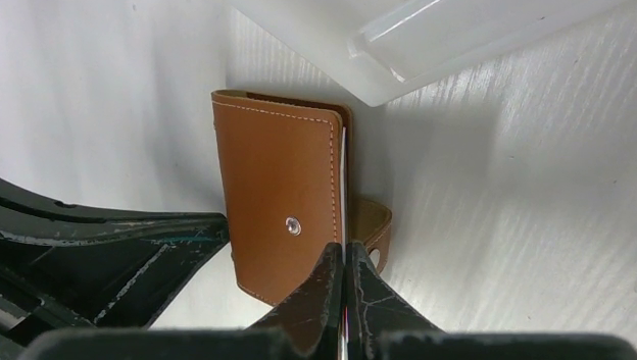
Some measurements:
depth reading for the spot at pixel (538, 22) (cm): 11
depth reading for the spot at pixel (34, 358) (cm): 3
depth reading for the spot at pixel (453, 164) (cm): 16
